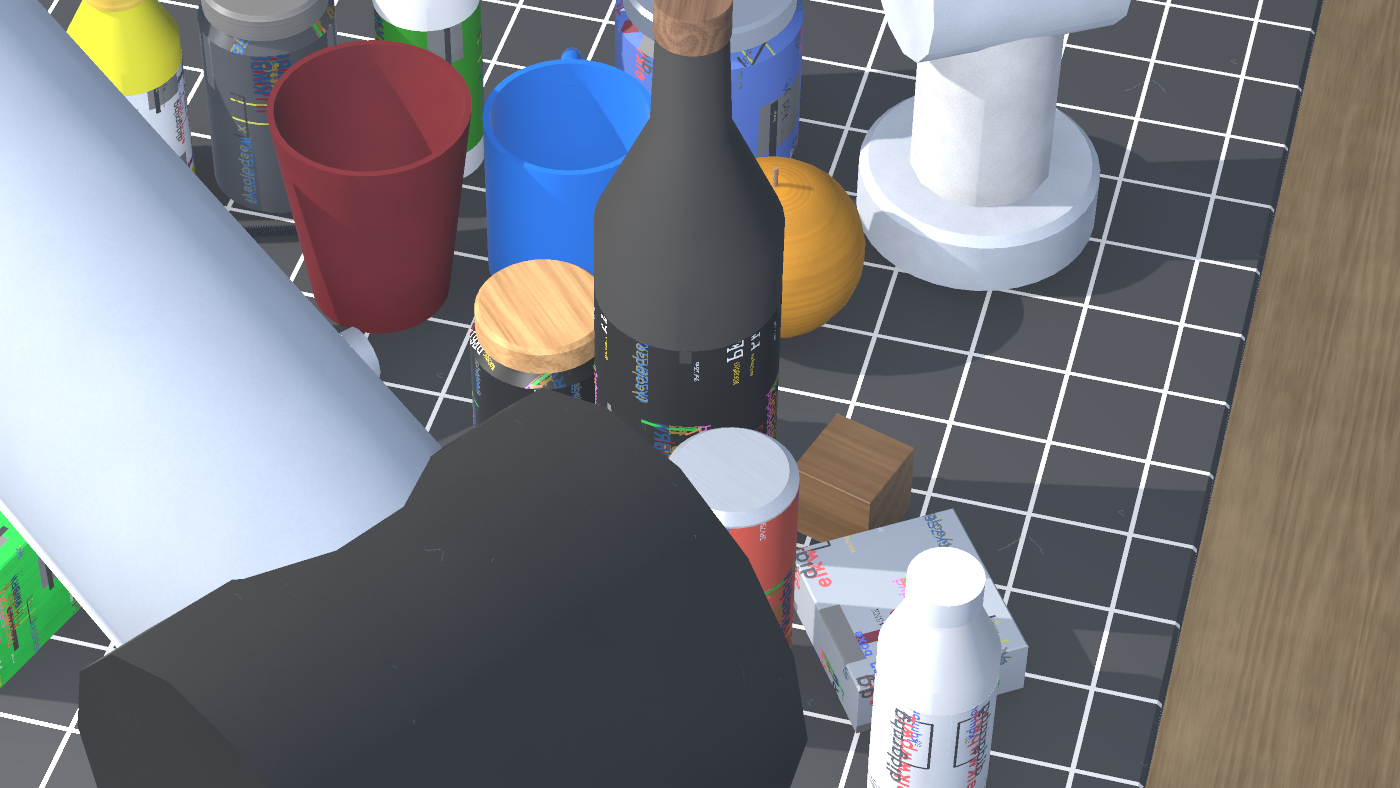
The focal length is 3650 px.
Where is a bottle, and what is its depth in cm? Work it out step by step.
Pixel: (935, 679)
Edge pixels: (876, 665), (998, 674)
Size in pixels = √((998 - 876)² + (674 - 665)²) = 122 px
Actual size ≈ 4.7 cm
Depth = focal length × actual size / size in pixels = 3650 × 4.7 / 122 = 140.6 cm
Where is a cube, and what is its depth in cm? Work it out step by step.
Pixel: (852, 481)
Edge pixels: (849, 534), (858, 423)
Size in pixels = √((858 - 849)² + (534 - 423)²) = 111 px
Actual size ≈ 4.9 cm
Depth = focal length × actual size / size in pixels = 3650 × 4.9 / 111 = 161.1 cm
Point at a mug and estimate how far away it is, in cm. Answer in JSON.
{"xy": [556, 135], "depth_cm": 169.1}
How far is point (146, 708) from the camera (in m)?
0.731
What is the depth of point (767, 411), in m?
1.501
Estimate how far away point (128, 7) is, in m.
1.635
